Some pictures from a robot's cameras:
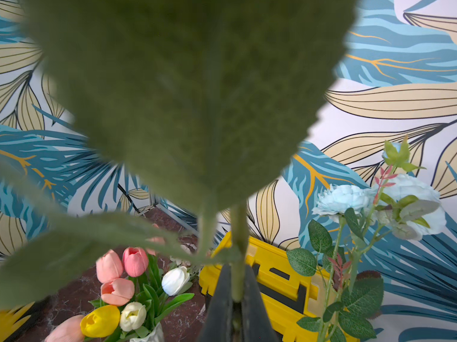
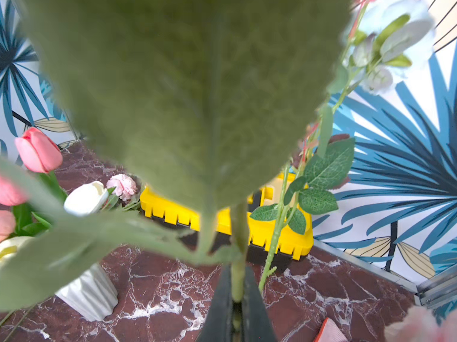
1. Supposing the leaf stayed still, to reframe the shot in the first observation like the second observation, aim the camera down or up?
down
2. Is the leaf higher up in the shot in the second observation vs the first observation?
yes
